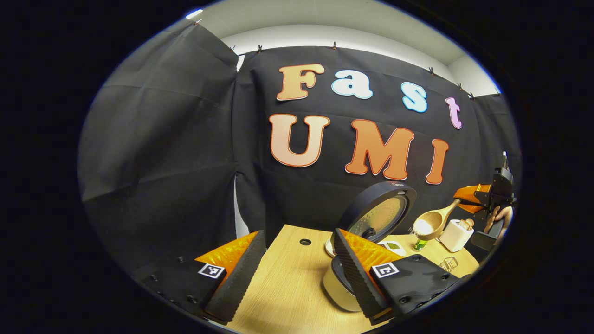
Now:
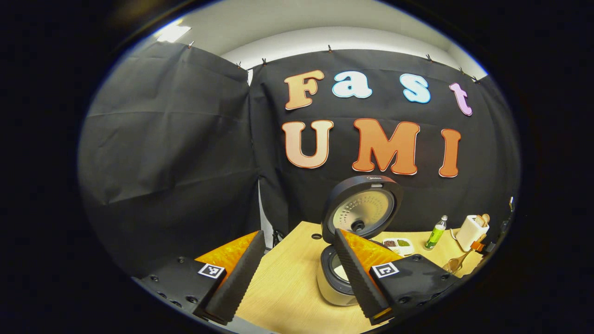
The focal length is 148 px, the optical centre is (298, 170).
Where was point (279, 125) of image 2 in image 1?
[266, 117]
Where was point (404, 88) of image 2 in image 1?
[404, 95]
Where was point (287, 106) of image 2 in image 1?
[278, 97]
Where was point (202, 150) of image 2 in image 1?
[175, 138]
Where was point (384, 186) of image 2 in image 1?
[406, 193]
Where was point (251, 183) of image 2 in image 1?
[227, 180]
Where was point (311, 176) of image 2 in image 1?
[298, 175]
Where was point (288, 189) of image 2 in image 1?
[268, 188]
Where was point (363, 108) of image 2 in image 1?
[361, 109]
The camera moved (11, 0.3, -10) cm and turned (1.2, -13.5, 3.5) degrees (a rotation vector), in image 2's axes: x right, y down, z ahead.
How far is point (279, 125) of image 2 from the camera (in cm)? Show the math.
Match in image 1: (266, 117)
Lens distortion: too large to triangulate
Estimated depth ≈ 95.4 cm
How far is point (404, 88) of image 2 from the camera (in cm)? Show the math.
Match in image 1: (404, 95)
Lens distortion: too large to triangulate
Estimated depth ≈ 52.3 cm
